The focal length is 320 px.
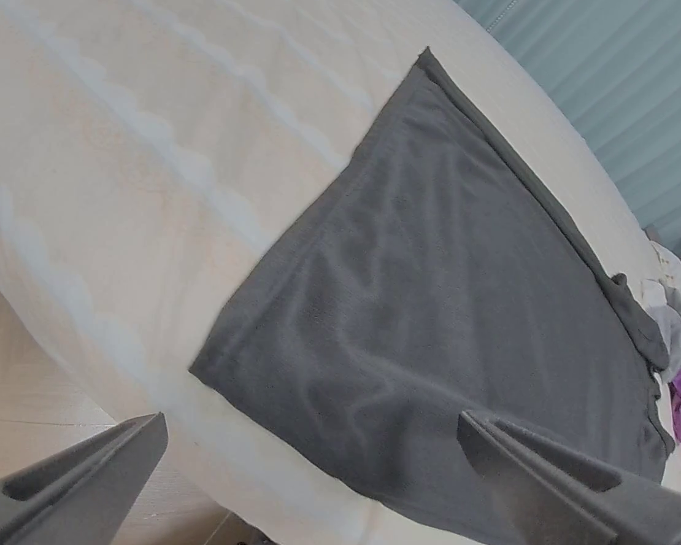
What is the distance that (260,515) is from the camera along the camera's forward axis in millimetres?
120

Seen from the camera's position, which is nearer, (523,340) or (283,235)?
(283,235)

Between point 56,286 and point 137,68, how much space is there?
12.5 centimetres

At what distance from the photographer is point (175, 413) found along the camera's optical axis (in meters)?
0.106

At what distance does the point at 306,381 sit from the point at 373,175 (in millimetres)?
126

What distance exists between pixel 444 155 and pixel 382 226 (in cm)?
11.8

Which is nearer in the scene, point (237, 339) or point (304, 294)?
point (237, 339)

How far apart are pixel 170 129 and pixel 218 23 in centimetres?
12.6

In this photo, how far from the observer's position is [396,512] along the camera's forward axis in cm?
12.4

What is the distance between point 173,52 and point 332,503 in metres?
0.254

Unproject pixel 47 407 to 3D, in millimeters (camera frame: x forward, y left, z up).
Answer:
(335, 426, -204)

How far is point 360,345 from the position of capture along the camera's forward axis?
137 millimetres

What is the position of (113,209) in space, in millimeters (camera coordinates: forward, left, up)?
(110, 92, 25)

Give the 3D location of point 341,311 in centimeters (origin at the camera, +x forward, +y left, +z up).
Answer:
(13.8, 0.0, -1.7)

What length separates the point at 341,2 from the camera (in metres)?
0.326

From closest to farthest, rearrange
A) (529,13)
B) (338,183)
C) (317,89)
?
(338,183) < (317,89) < (529,13)

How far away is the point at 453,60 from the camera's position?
0.443 m

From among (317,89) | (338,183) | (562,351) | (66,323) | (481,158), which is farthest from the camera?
(481,158)

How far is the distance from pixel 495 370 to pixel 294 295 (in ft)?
0.438

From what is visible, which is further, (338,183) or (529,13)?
(529,13)

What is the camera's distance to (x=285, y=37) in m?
0.219

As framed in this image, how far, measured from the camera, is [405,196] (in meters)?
0.195

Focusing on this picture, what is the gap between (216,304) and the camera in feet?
0.393
